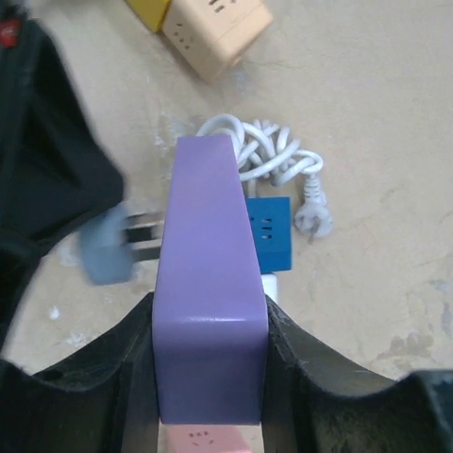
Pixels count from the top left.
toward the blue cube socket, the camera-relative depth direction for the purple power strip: farther
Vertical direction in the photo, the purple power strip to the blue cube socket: up.
